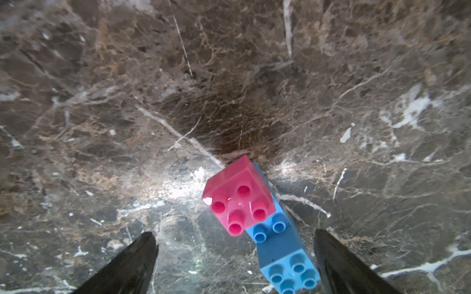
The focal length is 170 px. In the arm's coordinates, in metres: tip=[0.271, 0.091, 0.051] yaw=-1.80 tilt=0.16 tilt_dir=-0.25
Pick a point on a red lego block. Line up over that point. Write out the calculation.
Red lego block: at (238, 198)
Spot straight below the gripper: (235, 239)
Gap right in the picture ≈ 0.002 m
Gap up in the picture ≈ 0.024 m
Picture right, in the arm's axes = (cos(yaw), sin(yaw)) = (cos(-1.80), sin(-1.80)) = (-0.227, -0.974)
Picture up, in the arm's axes = (-sin(yaw), cos(yaw)) = (0.974, -0.227)
Move = gap right * picture right + gap up * picture up = 0.002 * (-0.227, -0.974) + 0.024 * (0.974, -0.227) = (0.023, -0.007) m
Target = tip + move = (0.271, 0.091) + (0.023, -0.007) = (0.294, 0.084) m
Length of the move = sqrt(0.023^2 + (-0.007)^2) = 0.024 m
Lined up already (within 0.02 m)? 0.024 >= 0.02, so no
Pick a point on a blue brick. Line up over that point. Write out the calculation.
Blue brick: at (285, 262)
Spot straight below the gripper: (235, 239)
Gap right in the picture ≈ 0.034 m
Gap up in the picture ≈ -0.025 m
Picture right, in the arm's axes = (cos(yaw), sin(yaw)) = (cos(-1.80), sin(-1.80)) = (-0.227, -0.974)
Picture up, in the arm's axes = (-sin(yaw), cos(yaw)) = (0.974, -0.227)
Move = gap right * picture right + gap up * picture up = 0.034 * (-0.227, -0.974) + (-0.025) * (0.974, -0.227) = (-0.032, -0.027) m
Target = tip + move = (0.271, 0.091) + (-0.032, -0.027) = (0.239, 0.064) m
Length of the move = sqrt((-0.032)^2 + (-0.027)^2) = 0.042 m
Lined up already (within 0.02 m)? 0.042 >= 0.02, so no
